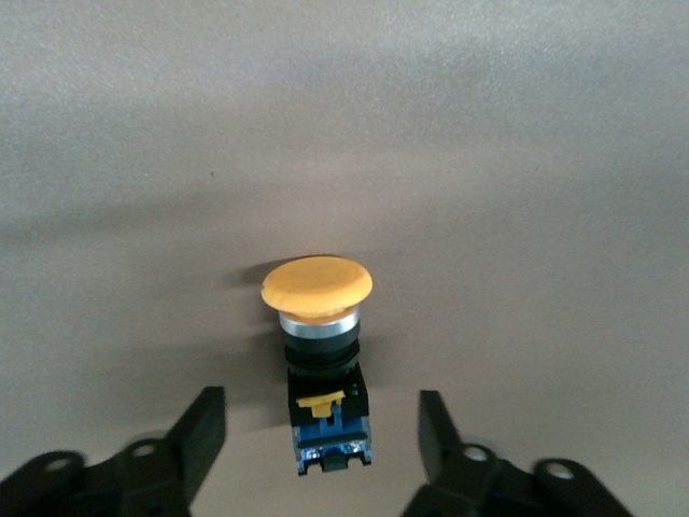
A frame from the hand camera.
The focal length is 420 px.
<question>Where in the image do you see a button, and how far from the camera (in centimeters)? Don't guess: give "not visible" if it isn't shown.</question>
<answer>(323, 355), 15 centimeters</answer>
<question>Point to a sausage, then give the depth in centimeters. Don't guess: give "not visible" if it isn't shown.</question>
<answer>not visible</answer>
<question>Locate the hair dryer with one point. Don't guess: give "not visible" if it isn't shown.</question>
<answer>not visible</answer>
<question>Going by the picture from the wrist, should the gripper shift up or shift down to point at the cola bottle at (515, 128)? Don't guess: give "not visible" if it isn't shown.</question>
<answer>not visible</answer>
